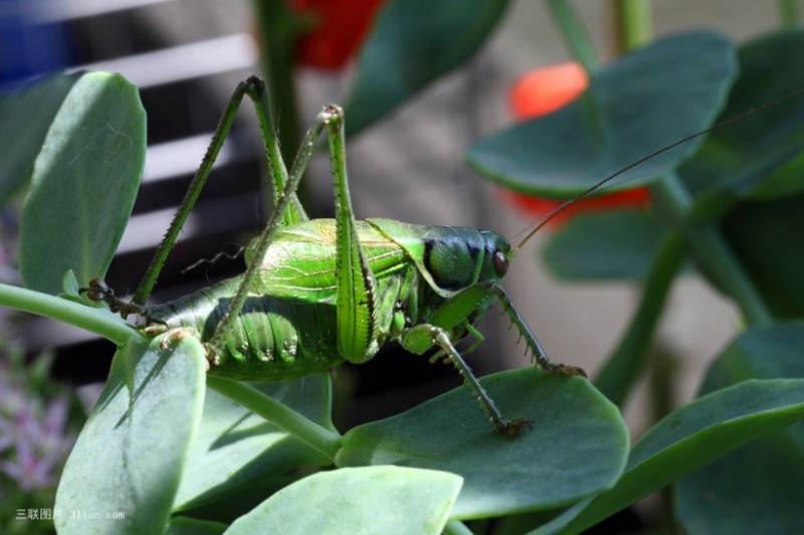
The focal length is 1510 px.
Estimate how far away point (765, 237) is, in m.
0.18
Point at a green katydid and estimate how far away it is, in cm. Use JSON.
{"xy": [343, 278], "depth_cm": 16.0}
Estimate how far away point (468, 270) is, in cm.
17.0
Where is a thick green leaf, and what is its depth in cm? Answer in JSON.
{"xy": [496, 459], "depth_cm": 12.4}
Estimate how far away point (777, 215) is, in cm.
18.2
